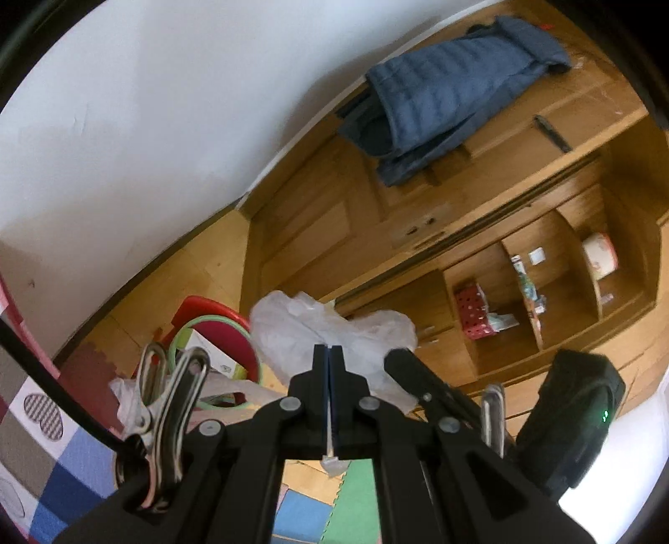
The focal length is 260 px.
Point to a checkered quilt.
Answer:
(37, 440)

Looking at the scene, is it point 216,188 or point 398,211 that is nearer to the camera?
point 398,211

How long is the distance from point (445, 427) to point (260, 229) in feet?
4.576

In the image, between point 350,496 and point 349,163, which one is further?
point 350,496

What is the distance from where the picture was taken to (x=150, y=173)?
16.73 inches

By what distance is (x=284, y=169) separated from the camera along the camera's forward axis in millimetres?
1252

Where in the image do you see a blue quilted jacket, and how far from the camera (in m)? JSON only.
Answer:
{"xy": [452, 87], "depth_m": 0.375}

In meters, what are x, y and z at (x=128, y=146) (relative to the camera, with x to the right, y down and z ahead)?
(-0.330, -0.238, 0.291)

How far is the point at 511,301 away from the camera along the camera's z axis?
122.3cm

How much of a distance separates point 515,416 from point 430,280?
1.021m

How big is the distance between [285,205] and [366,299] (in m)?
0.777

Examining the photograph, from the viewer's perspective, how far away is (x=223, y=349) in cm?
71.2

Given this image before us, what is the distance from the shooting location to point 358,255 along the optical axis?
2.341ft

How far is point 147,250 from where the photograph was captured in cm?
76.2

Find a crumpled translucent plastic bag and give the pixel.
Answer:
(335, 327)

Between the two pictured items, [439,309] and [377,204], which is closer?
[377,204]

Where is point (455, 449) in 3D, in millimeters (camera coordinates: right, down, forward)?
(38, 47, 55)

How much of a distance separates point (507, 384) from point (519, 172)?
3.434 ft

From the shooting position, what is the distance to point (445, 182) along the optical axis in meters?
0.557

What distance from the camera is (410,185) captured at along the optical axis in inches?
25.26
